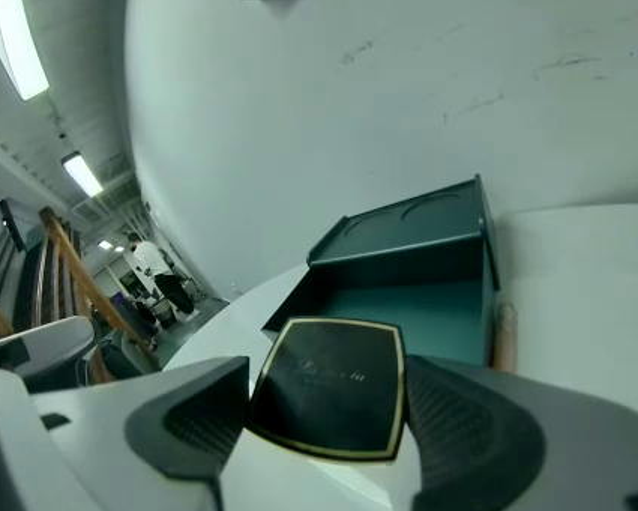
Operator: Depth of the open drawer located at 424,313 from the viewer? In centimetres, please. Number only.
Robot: 22.9
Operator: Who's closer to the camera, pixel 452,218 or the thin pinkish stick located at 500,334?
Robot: thin pinkish stick located at 500,334
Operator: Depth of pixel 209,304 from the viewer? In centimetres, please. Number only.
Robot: 335.5
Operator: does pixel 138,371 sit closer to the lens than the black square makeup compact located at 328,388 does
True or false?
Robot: false
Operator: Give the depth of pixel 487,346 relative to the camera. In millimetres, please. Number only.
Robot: 127
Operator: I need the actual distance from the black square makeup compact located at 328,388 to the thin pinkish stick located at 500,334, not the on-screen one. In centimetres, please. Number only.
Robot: 15.6
